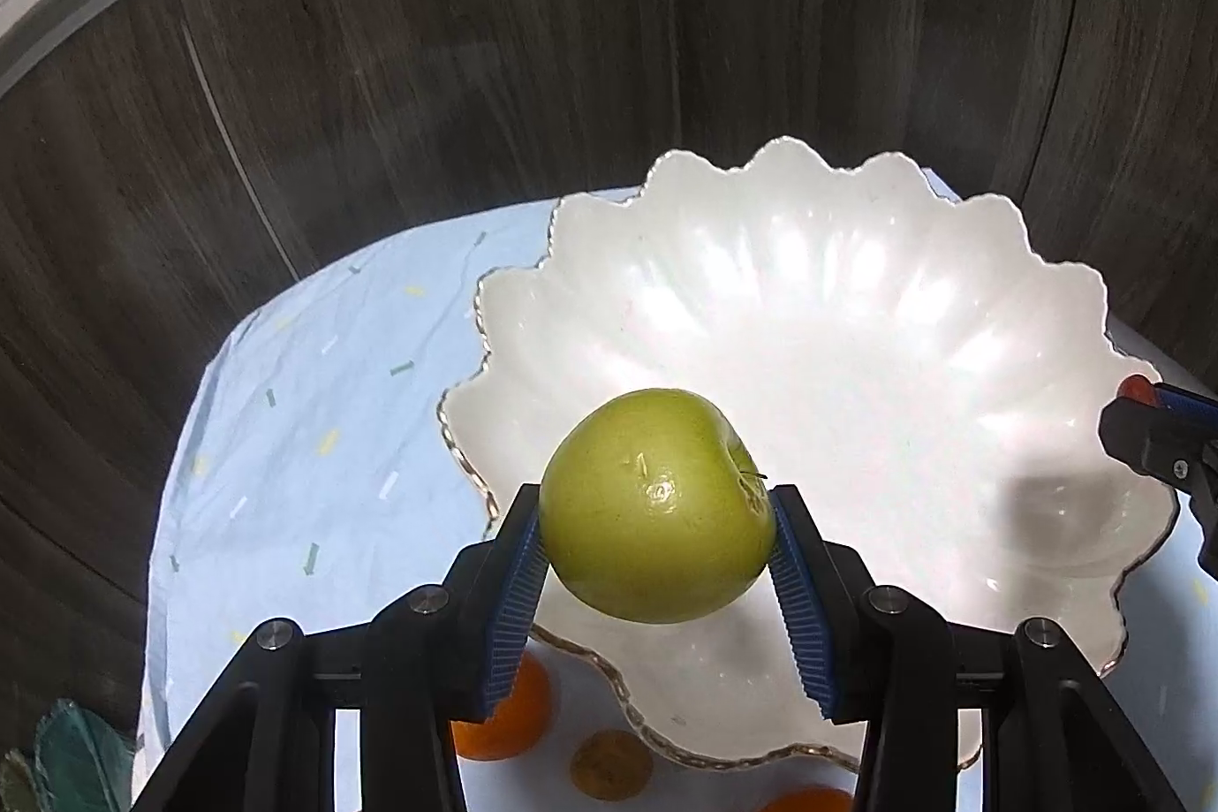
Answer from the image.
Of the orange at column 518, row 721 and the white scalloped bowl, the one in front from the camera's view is the orange.
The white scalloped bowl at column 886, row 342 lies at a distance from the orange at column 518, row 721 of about 0.23 metres.
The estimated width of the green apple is 0.04 metres.
